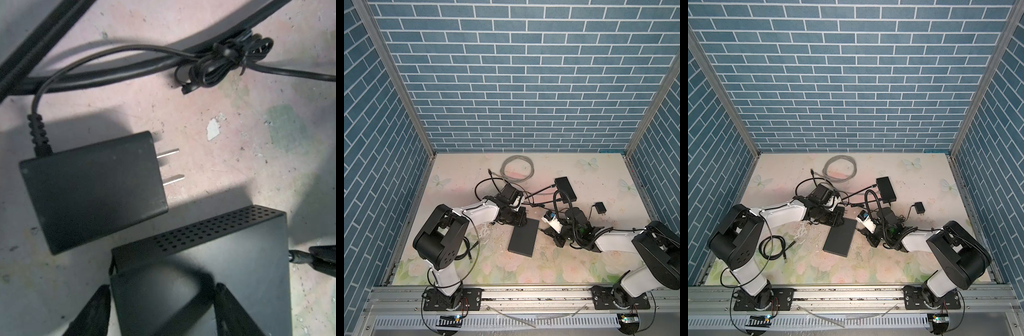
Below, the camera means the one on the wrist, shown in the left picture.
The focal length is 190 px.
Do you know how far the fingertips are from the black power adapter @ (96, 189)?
approximately 5.7 cm
